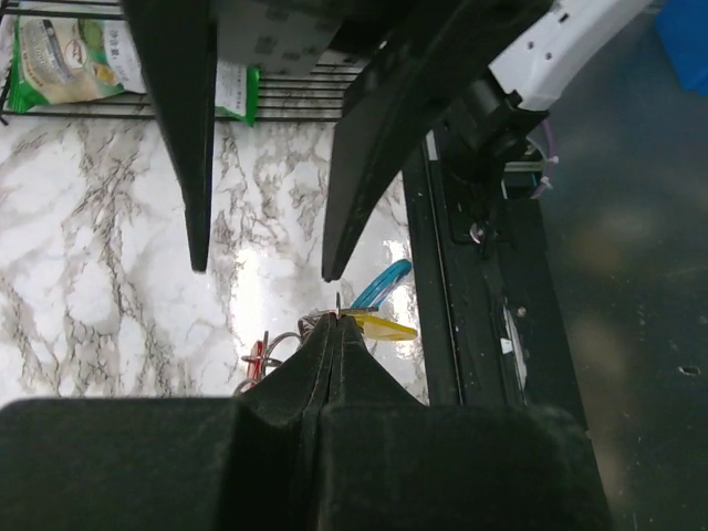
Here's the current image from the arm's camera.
What's the depth of the spot at pixel x=519, y=127 in this frame? Approximately 401 millimetres.
What's the straight distance from the spot at pixel x=236, y=93 over to the spot at pixel x=405, y=232? It comes to 234 millimetres.
How far does the spot at pixel x=186, y=97 lie from the point of view of this shot? Around 111 millimetres.
How much distance separates the camera from the spot at pixel x=378, y=271? It's about 473 millimetres away.
Between the spot at pixel x=519, y=127 and the spot at pixel x=186, y=97, what's the distance? Best guess: 360 millimetres.
Taking 1000 millimetres as the threshold, is the spot at pixel x=405, y=232 beyond it from the camera? nope
How far away from the viewer does the spot at pixel x=666, y=312 sit? The camera is 491 millimetres from the spot at pixel x=666, y=312.
